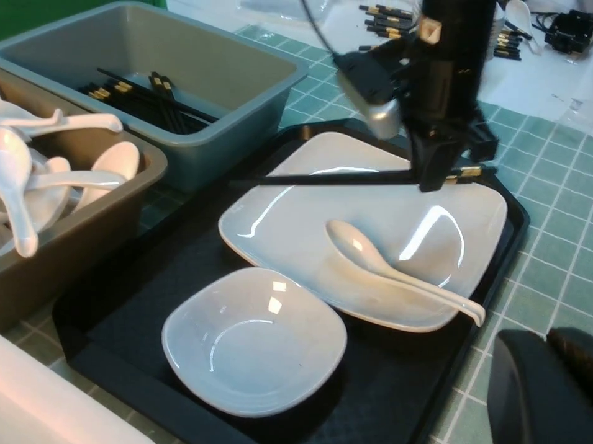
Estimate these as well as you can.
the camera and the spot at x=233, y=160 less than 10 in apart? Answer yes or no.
no

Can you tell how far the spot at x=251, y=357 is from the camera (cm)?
45.4 cm

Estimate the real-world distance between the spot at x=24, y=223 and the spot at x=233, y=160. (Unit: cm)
25.9 cm

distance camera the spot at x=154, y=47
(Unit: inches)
30.6 in

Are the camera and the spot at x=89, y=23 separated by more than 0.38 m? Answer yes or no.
yes

